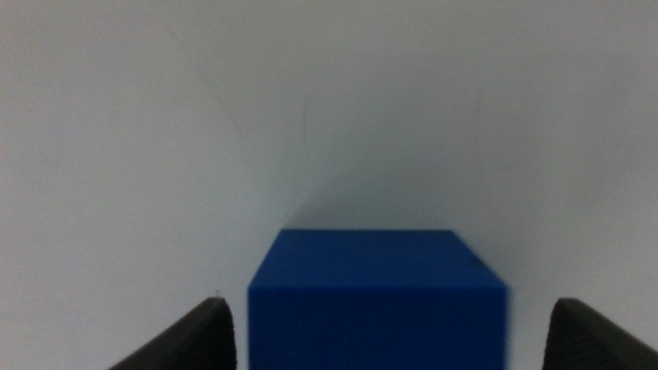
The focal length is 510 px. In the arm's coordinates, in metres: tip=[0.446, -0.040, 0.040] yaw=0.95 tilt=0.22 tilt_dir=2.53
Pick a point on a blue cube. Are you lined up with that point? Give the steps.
Blue cube: pixel (379, 323)
Going straight down, the gripper lands at: (390, 339)
Offset right in the picture: about -0.004 m
Offset up in the picture: about 0.012 m
Picture right, in the arm's axes = (cos(yaw), sin(yaw)) = (cos(0.95), sin(0.95)) = (0.582, 0.813)
Picture up, in the arm's axes = (-sin(yaw), cos(yaw)) = (-0.813, 0.582)
Move = offset right * picture right + offset up * picture up = -0.004 * (0.582, 0.813) + 0.012 * (-0.813, 0.582) = (-0.012, 0.004) m
Target = tip + move = (0.446, -0.040) + (-0.012, 0.004) = (0.434, -0.036) m
Distance to move = sqrt((-0.012)^2 + 0.004^2) = 0.013 m
Lined up (within 0.02 m)? 0.013 < 0.02, so yes
